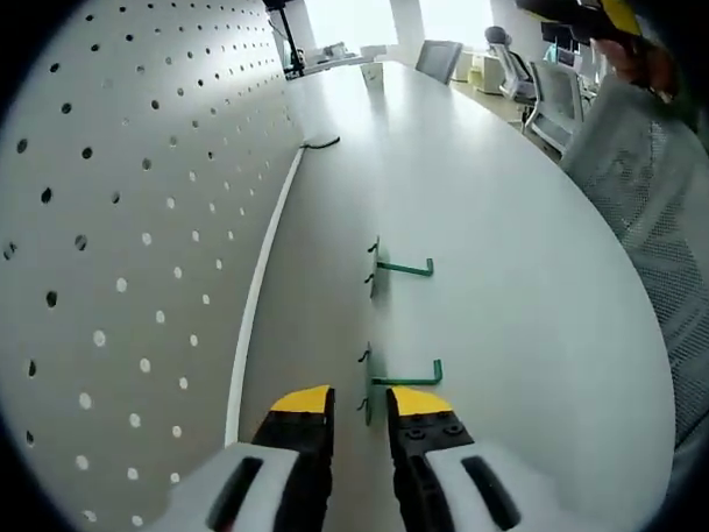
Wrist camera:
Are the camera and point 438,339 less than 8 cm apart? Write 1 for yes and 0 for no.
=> 0
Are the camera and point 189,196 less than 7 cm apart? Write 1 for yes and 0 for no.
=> 0
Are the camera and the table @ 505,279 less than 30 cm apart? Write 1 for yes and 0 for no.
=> 1
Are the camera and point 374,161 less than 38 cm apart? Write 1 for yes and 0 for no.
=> 1
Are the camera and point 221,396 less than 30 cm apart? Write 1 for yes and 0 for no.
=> 1
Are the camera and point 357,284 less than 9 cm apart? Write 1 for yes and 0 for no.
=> 0
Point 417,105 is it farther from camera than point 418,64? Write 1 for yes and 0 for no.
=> 0
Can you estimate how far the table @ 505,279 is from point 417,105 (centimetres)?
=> 42.9
